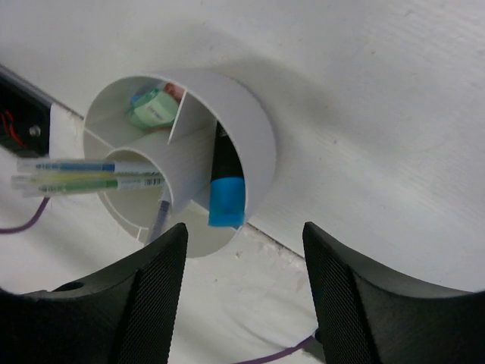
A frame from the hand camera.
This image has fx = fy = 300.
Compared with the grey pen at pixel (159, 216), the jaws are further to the right in the image.
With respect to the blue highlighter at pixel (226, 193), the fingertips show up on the right side of the frame.
